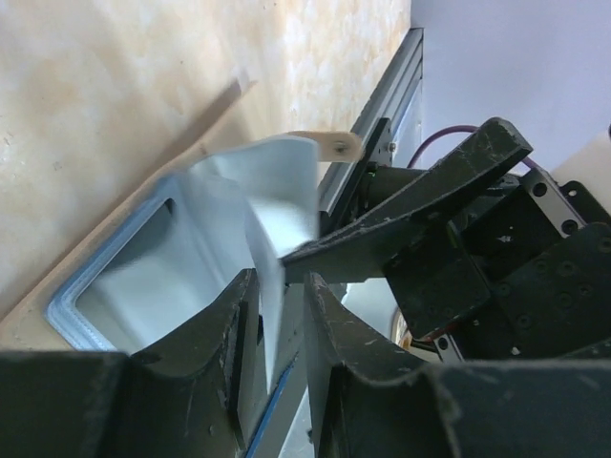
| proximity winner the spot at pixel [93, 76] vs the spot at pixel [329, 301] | the spot at pixel [329, 301] |
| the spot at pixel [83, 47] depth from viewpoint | 12.8 centimeters |
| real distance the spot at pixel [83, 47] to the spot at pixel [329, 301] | 11.2 centimeters |
